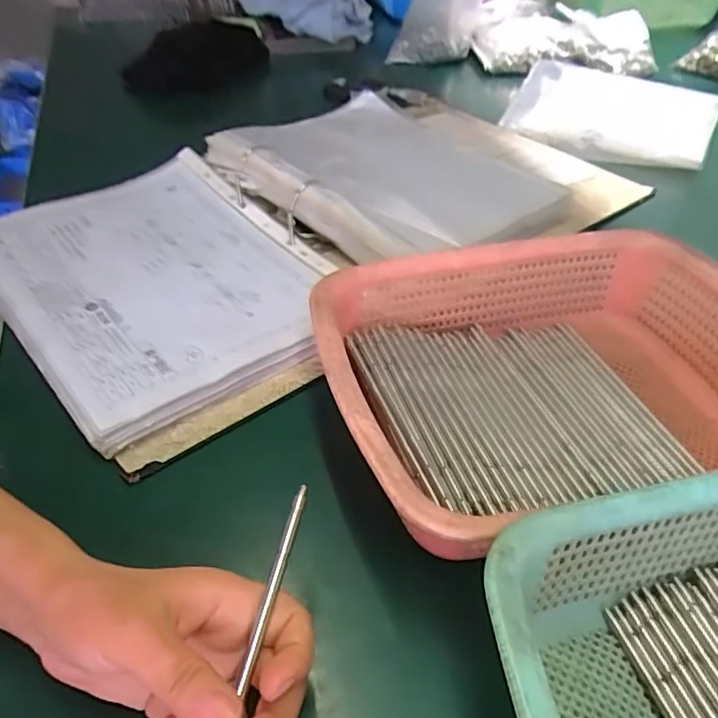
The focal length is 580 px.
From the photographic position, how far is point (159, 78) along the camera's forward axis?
31.25 inches

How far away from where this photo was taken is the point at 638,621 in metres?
0.287

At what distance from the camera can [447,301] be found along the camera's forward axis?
43.8 cm

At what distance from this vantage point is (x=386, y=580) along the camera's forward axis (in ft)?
1.021

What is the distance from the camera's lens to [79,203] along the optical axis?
52.9cm

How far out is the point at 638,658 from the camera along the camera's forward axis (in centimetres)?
27.7

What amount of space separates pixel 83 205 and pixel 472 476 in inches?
16.53

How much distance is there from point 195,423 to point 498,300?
241 millimetres

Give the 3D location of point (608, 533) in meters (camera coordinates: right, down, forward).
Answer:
(0.117, 0.082, 0.269)

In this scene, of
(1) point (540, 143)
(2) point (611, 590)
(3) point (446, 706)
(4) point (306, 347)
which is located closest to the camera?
(3) point (446, 706)

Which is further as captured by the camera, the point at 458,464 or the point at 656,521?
the point at 458,464

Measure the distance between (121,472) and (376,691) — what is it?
196 mm

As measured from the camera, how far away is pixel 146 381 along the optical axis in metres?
0.389

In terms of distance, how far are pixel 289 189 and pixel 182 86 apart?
364 mm

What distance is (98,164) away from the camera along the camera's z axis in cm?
86.2

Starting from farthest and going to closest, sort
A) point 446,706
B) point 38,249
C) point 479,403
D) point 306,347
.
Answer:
1. point 38,249
2. point 306,347
3. point 479,403
4. point 446,706

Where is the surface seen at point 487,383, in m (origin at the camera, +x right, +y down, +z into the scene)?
(0.086, 0.017, 0.390)

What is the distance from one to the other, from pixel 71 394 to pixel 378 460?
0.712ft

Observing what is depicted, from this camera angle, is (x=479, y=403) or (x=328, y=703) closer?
(x=328, y=703)

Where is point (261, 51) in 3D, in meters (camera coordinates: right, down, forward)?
(-0.133, -0.419, 0.831)

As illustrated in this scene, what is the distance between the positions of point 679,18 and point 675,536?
1.030m

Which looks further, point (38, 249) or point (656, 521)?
point (38, 249)

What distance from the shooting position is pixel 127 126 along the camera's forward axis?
798mm
